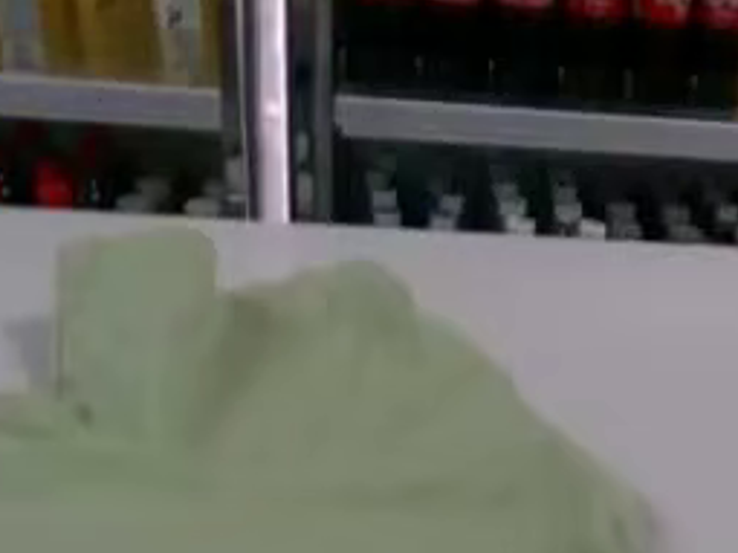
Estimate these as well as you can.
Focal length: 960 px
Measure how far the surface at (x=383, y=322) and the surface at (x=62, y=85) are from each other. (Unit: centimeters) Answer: ~69.0 centimeters
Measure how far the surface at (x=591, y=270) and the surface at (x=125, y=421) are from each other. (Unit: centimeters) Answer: ~23.2 centimeters
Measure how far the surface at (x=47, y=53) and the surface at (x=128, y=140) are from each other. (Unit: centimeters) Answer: ~22.8 centimeters
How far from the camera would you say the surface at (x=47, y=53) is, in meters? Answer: 1.020 meters.
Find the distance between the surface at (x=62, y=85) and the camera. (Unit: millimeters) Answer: About 999 millimeters from the camera.
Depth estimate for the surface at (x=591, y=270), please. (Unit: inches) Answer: 18.2 inches or so.
